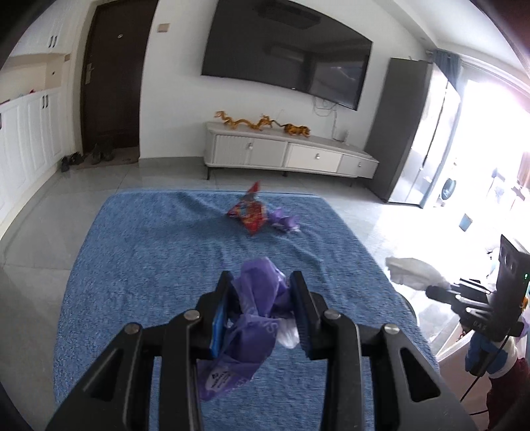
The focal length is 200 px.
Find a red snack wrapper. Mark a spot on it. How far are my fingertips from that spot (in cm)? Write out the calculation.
Where the fingertips would meet: at (261, 276), depth ≈ 13.1 cm
Red snack wrapper: at (249, 210), depth ≈ 39.2 cm
Forward = object depth − fingertip depth = 39.2 − 13.1 = 26.1 cm
Right of the fingertips ≈ -2.5 cm
Down from the fingertips ≈ -6.0 cm
Total distance = √(forward² + right² + down²) = √(26.1² + (-2.5)² + (-6.0)²) = 26.9 cm
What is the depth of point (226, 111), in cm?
147.4
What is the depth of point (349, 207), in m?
1.67
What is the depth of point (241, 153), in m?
1.49
